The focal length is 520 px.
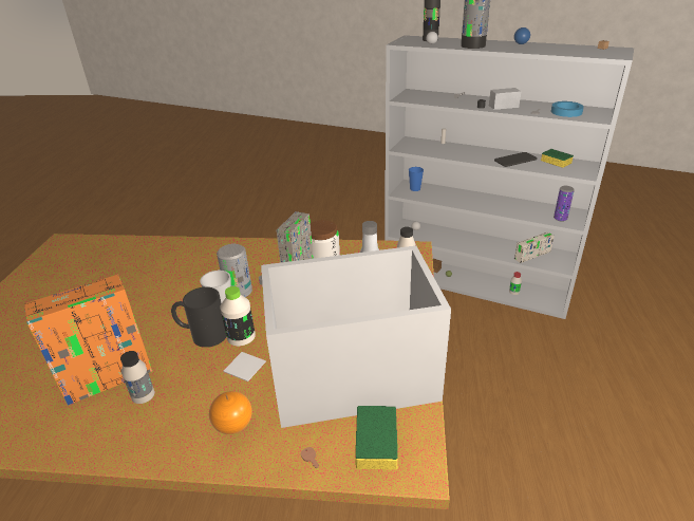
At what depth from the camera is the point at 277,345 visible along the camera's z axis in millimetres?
822

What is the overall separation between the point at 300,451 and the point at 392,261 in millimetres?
384

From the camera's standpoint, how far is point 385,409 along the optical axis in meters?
0.913

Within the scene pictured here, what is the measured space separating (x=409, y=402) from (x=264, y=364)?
0.308 meters

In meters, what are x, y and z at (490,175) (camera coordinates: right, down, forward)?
(0.619, -0.364, 2.240)

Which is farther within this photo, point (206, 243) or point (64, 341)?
point (206, 243)

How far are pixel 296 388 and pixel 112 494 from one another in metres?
1.103

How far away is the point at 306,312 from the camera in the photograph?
1036 millimetres

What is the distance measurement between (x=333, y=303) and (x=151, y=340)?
42.2 cm

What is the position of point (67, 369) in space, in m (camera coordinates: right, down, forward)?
(-0.514, 0.200, 0.955)

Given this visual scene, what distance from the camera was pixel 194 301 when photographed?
1.123 m

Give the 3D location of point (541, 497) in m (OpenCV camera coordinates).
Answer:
(0.584, 0.711, 1.557)

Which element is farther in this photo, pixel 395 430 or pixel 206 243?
pixel 206 243

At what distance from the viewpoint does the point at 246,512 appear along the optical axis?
1552 mm

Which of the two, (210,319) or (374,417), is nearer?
(374,417)

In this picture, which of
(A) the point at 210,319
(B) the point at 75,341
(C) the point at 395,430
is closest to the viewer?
(C) the point at 395,430

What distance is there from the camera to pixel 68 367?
0.955 metres

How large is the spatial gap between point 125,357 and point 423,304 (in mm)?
555

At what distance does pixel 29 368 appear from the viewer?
1.079 metres

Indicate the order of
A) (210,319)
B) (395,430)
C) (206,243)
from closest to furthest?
(395,430) → (210,319) → (206,243)

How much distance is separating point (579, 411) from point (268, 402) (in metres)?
1.301

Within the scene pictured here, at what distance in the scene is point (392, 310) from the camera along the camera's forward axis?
1073mm

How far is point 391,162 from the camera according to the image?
224.0 cm
